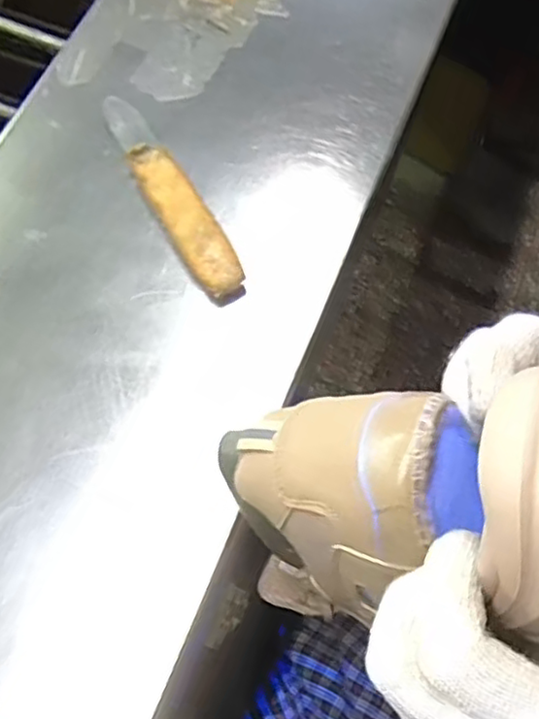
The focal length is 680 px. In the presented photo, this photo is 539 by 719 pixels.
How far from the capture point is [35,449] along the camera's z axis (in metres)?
0.368

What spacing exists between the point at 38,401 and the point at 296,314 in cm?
15.2

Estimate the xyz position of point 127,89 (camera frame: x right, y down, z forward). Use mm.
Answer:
(-92, -178, 475)

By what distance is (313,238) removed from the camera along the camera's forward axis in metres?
0.425

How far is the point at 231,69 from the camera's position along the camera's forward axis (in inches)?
19.06

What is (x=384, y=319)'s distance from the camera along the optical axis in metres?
1.220

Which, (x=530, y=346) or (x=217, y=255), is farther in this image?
(x=217, y=255)

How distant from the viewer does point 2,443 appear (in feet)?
1.216

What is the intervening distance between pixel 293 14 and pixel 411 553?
0.407 meters

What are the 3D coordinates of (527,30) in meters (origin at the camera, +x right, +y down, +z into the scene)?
(0.425, -0.537, 1.126)

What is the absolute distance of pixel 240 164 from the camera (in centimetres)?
44.8

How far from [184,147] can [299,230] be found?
3.73 inches

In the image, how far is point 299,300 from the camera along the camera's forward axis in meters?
0.410

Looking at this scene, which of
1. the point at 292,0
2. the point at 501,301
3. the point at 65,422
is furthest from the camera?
the point at 501,301

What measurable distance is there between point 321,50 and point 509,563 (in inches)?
15.54

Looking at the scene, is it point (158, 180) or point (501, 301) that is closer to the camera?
point (158, 180)

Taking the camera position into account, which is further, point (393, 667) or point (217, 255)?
point (217, 255)

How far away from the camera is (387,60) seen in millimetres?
488

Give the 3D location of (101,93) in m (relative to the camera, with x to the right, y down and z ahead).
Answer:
(-0.109, -0.174, 0.473)

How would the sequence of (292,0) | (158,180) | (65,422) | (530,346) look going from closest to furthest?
(530,346), (65,422), (158,180), (292,0)

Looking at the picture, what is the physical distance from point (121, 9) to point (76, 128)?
111mm

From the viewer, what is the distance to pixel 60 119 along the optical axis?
46.5 centimetres

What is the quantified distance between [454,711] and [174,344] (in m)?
0.244
